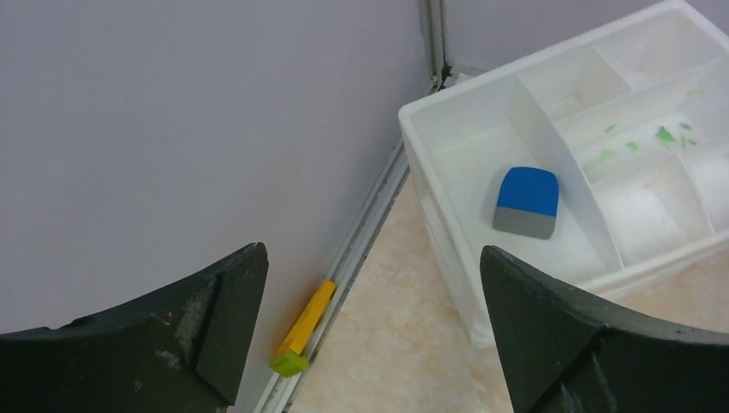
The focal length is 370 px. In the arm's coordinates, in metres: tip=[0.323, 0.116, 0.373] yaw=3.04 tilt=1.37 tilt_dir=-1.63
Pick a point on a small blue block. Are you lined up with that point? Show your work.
Small blue block: pixel (524, 215)
Going straight down, the gripper lands at: (426, 357)
Error right in the picture ≈ 0.092 m
Error up in the picture ≈ 0.072 m
Picture right, in the arm's axes = (cos(yaw), sin(yaw)) = (cos(3.04), sin(3.04)) = (-0.995, 0.101)
Picture up, in the arm's axes = (-sin(yaw), cos(yaw)) = (-0.101, -0.995)
Move = error right · picture right + error up · picture up = 0.092 · (-0.995, 0.101) + 0.072 · (-0.101, -0.995) = (-0.099, -0.062) m
Target = tip + move = (0.323, 0.116) + (-0.099, -0.062) = (0.224, 0.054) m
Distance to move = √((-0.099)² + (-0.062)²) = 0.117 m
Lined up (within 0.02 m)? 0.117 ≥ 0.02, so no
